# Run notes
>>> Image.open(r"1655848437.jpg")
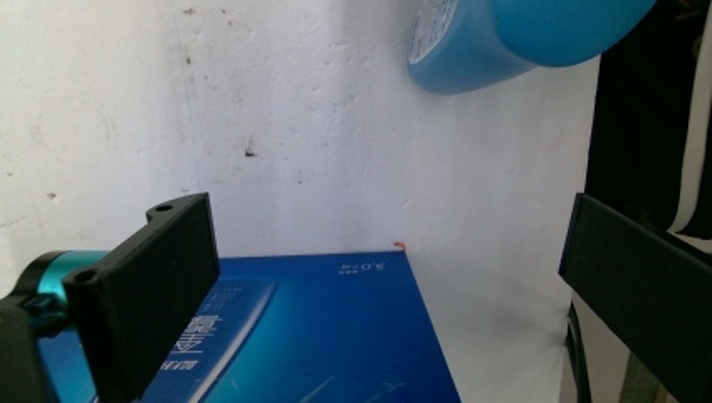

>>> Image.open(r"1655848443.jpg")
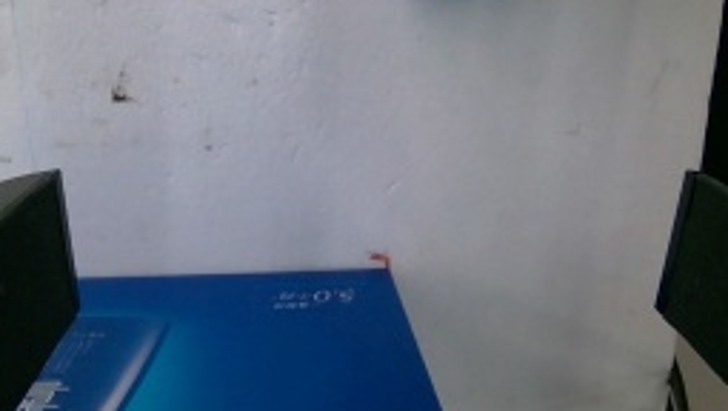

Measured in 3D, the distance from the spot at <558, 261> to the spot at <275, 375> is 15.4 centimetres.
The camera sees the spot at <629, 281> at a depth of 30.2 centimetres.
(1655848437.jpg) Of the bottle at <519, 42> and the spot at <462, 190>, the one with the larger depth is the spot at <462, 190>.
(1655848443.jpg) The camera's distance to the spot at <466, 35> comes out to 26.0 centimetres.
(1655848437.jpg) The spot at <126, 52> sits 24.9 centimetres from the camera.
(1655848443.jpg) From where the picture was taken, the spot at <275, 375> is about 19.9 centimetres away.
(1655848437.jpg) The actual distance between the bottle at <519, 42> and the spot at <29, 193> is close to 33.7 centimetres.
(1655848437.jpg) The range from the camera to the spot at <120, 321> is 6.2 centimetres.
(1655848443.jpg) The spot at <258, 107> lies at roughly 25.7 centimetres from the camera.
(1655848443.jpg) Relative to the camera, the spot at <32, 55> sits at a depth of 23.9 centimetres.
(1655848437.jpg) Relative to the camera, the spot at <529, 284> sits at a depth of 29.8 centimetres.
